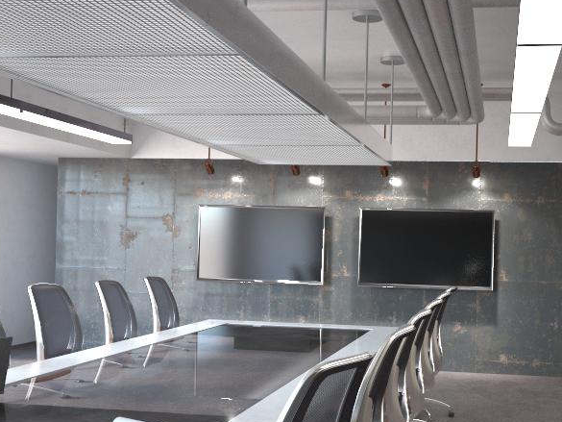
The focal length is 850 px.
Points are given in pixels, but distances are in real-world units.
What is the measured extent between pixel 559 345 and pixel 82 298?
19.9ft

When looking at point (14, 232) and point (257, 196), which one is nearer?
point (257, 196)

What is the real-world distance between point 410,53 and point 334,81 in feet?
13.2

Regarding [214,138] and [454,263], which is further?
[454,263]

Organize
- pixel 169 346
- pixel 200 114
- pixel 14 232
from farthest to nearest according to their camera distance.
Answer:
pixel 14 232, pixel 169 346, pixel 200 114

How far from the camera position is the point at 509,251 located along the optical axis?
9.94 metres

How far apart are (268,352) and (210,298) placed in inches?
198

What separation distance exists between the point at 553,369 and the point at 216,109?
6.24 meters

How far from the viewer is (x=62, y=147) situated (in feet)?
33.4

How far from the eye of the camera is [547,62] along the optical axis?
4.24m

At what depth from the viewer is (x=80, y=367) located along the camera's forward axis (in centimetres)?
508

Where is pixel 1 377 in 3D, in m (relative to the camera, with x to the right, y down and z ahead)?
(-1.31, 0.79, 4.13)

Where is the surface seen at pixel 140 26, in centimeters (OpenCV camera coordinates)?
(-53, -70, 333)

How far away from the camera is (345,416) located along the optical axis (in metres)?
2.84

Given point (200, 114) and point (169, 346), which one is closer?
point (200, 114)

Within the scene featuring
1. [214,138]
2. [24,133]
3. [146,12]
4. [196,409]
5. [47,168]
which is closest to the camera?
[146,12]

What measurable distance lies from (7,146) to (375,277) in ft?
15.0

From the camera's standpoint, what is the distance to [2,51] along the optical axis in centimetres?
391

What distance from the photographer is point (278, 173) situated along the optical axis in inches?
422

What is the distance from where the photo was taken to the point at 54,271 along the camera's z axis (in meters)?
13.1

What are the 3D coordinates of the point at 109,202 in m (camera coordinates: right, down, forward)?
(-2.19, -0.10, 11.25)

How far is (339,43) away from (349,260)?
3.33m

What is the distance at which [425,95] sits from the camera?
7.28 metres
